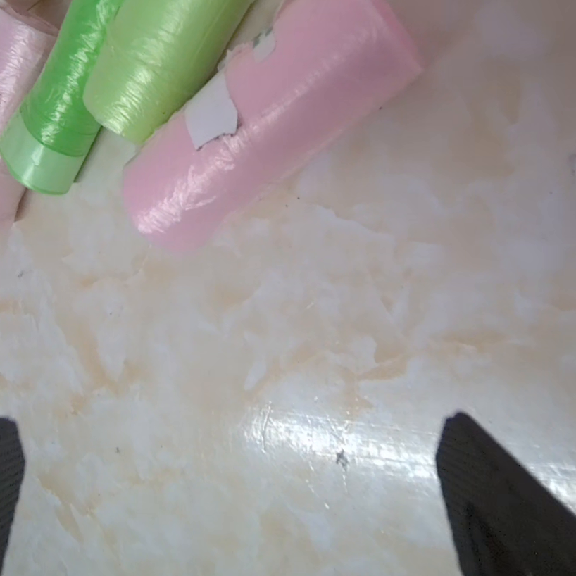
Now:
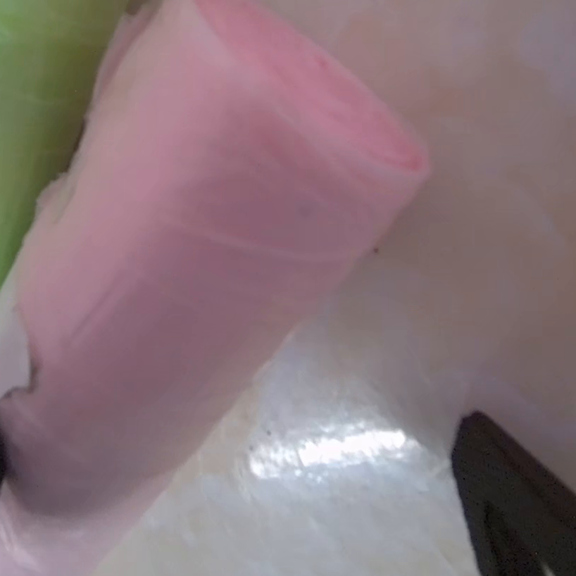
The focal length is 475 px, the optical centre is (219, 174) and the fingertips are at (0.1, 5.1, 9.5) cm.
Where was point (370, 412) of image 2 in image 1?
[354, 191]
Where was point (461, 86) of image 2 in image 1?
[444, 31]
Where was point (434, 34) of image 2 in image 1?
[438, 4]
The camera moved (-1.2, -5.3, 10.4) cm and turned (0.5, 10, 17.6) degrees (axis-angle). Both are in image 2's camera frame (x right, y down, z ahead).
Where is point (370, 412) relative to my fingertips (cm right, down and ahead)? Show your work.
Same point in image 1: (354, 191)
Lens distortion: small
Without the rotation = (354, 191) rotated by (-0.5, -10, -17.6) degrees = (269, 167)
Disparity in y = 167 - 412 = -245 px
Pixels from centre = 167 - 174 = -7 px
Depth = (focal length * move down - pixels from centre * move ahead) / disparity = (475 * (-5.3) - (-7) * 10.4) / (-245) = (-2517.5 - (-72.8)) / (-245) = -2444.7 / (-245) = 10.0 cm
Right of the camera ≈ 3.2 cm
Down from the camera ≈ 4.7 cm
From the fingertips = (right, down, depth) - fingertips = (3.2, 4.7, 10.0) - (0.1, 5.1, 9.5) = (3.1, -0.4, 0.5) cm
Between the fingers? maybe
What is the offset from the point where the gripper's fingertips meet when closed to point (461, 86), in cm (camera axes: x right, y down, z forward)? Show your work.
Same point in image 1: (444, 31)
Lens distortion: small
Without the rotation = (444, 31) rotated by (-0.5, -10, -17.6) degrees = (301, -2)
Disparity in x = 301 - 461 = -160 px
Pixels from centre = 301 - 219 = 82 px
Depth = (focal length * move right - pixels from centre * move ahead) / disparity = (475 * (-1.2) - 82 * 10.4) / (-160) = (-570 - 852.8) / (-160) = -1422.8 / (-160) = 8.9 cm
Right of the camera = (x - centre x) * depth / focal length = (461 - 219) * 8.9 / 475 = 4.5 cm
Down from the camera = (y - centre y) * depth / focal length = (86 - 174) * 8.9 / 475 = -1.6 cm
From the fingertips = (right, down, depth) - fingertips = (4.5, -1.6, 8.9) - (0.1, 5.1, 9.5) = (4.4, -6.7, -0.6) cm
Between the fingers? no
